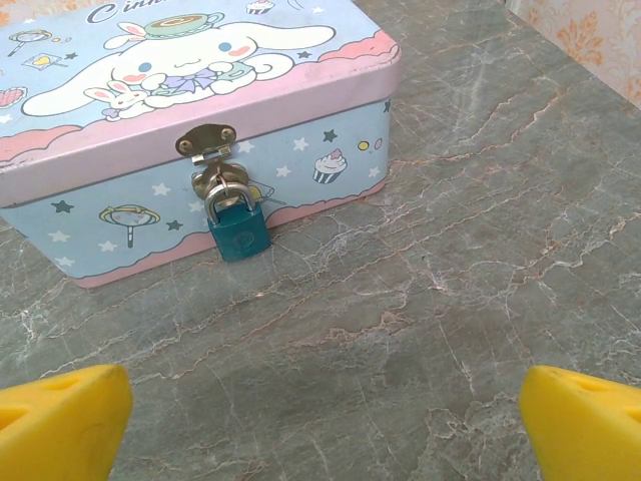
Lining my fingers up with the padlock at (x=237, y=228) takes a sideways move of 3.9 centimeters left.
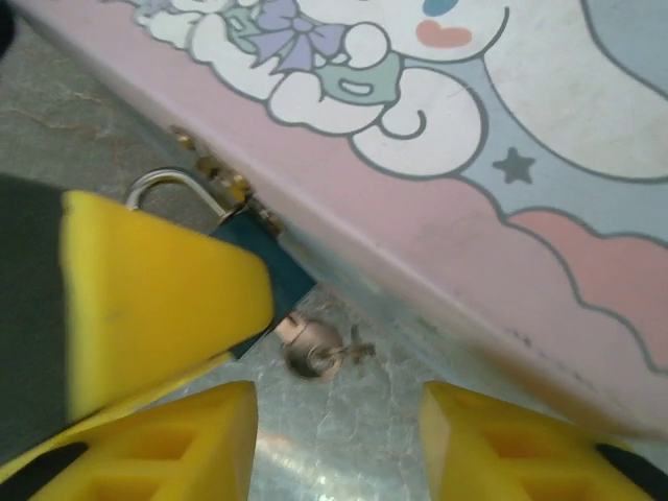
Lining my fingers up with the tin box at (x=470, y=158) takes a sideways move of 2.0 centimeters right.
